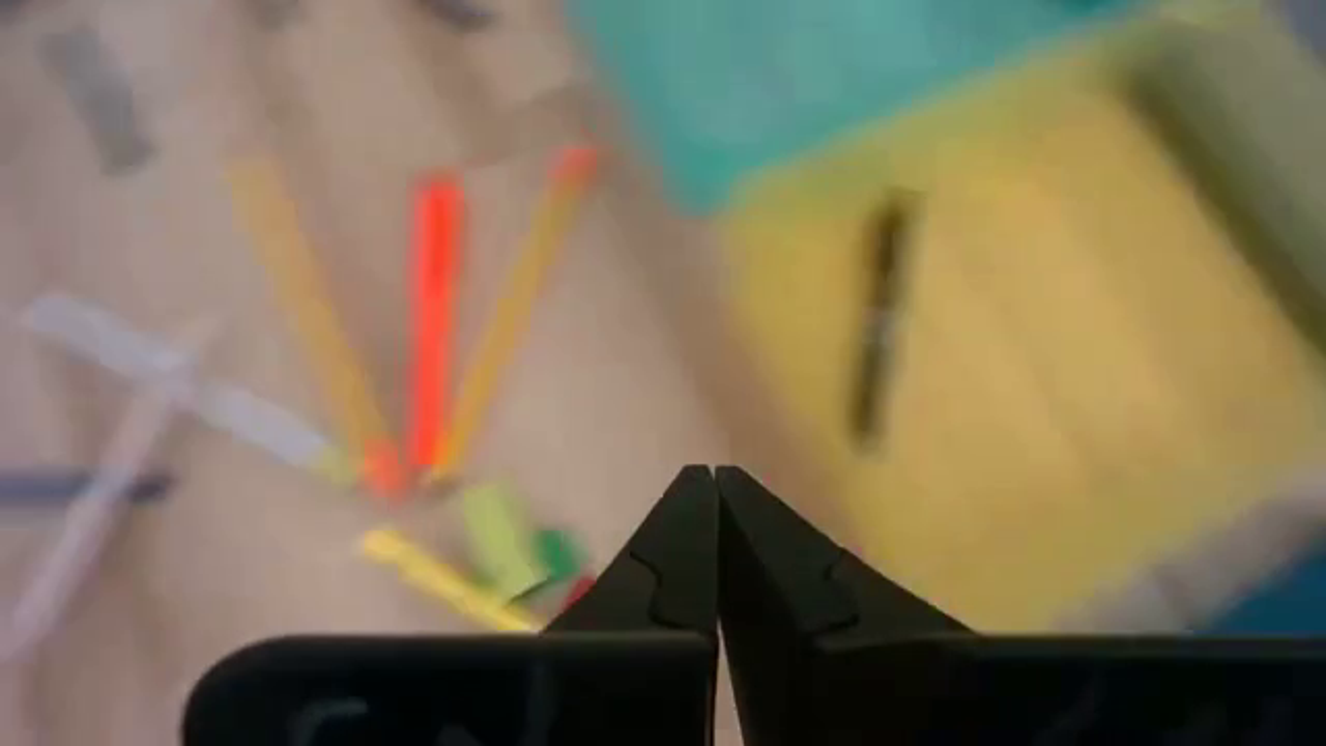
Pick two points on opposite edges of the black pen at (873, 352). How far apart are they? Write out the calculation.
Real size ≈ 12.2 cm
Opposite edges: (861, 442), (896, 195)
Size in pixels = √((896 − 861)² + (442 − 195)²) = 249 px
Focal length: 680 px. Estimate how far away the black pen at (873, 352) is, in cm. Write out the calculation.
Depth = focal length × real size / size in pixels = 680 × 12.2 / 249 = 33.3 cm
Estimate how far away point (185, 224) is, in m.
0.31
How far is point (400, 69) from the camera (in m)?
0.34
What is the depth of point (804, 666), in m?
0.07
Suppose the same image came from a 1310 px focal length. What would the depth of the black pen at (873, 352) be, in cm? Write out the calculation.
Depth = focal length × real size / size in pixels = 1310 × 12.2 / 249 = 64.2 cm
